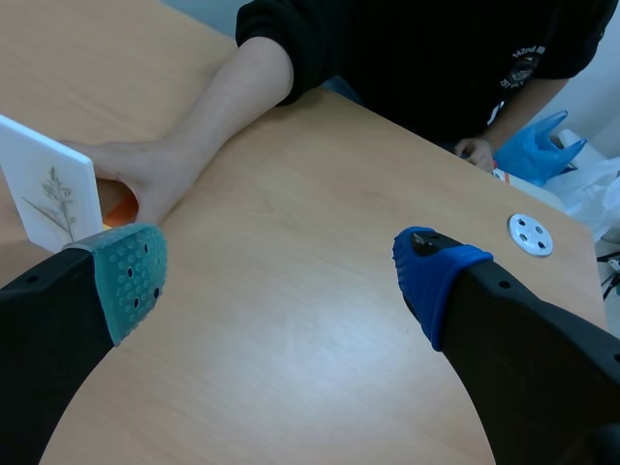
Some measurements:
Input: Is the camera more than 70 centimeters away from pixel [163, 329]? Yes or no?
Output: no
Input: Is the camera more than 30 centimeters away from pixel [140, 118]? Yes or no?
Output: yes
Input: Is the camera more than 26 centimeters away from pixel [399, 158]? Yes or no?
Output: yes
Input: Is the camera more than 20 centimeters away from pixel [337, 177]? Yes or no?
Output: yes
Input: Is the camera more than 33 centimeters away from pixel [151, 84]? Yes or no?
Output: yes
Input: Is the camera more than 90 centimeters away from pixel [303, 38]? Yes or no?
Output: no
